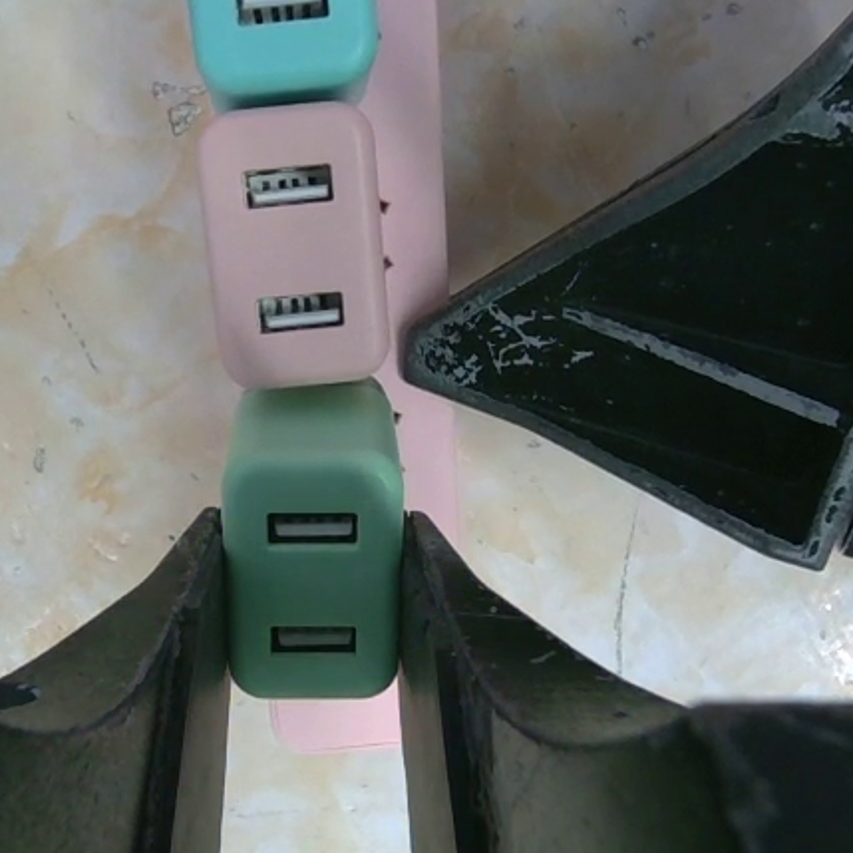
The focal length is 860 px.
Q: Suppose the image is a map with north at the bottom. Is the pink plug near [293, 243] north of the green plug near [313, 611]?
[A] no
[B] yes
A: A
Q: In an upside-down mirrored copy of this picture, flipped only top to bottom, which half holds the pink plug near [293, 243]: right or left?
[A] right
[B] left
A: B
